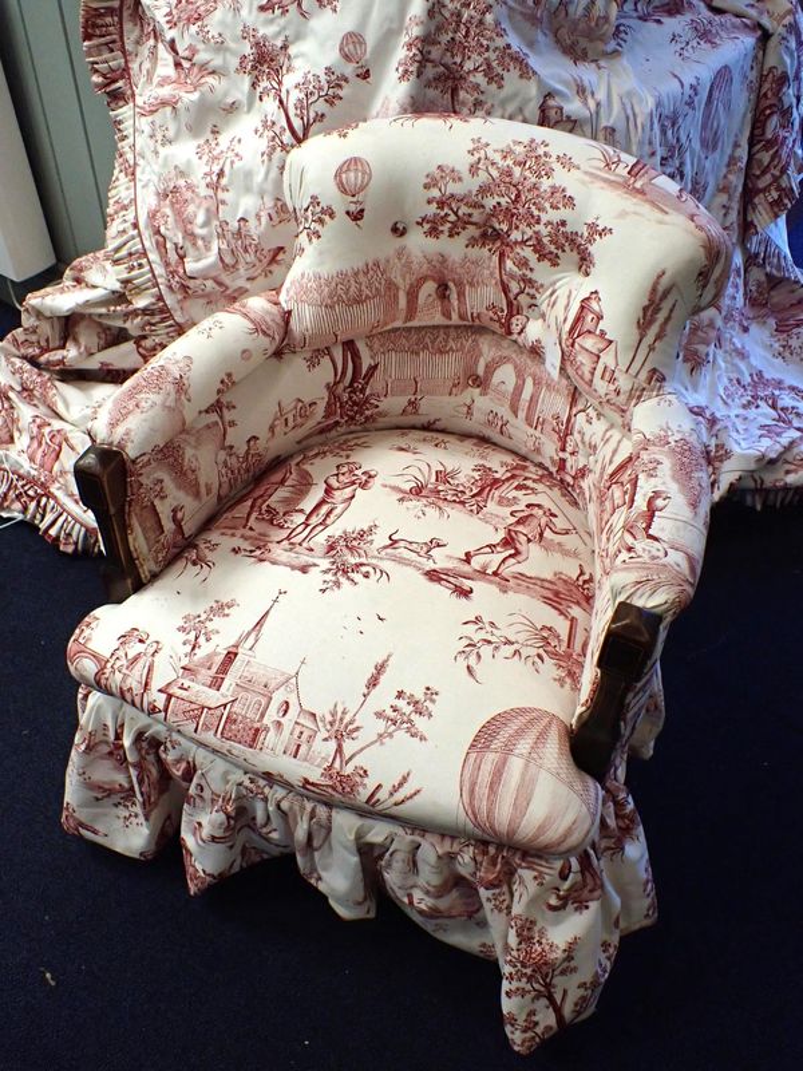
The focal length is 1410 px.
Distance of the fabric ruffle trim at pixel 364,857 from the lens? Answer: approx. 1.50 m
How wide is the chair armrest at pixel 643,553, so I know how far to open the claw? Answer: approx. 0.10 m
Tell me how wide the chair seat cushion is. Answer: approx. 0.50 m
How far are the chair armrest at pixel 643,553 and the chair seat cushion at pixel 378,635 from each other? Answer: approx. 0.29 m
What is the length of the fabric ruffle trim at pixel 364,857 at its widest or tallest, whichever is longer? Answer: approx. 0.61 m
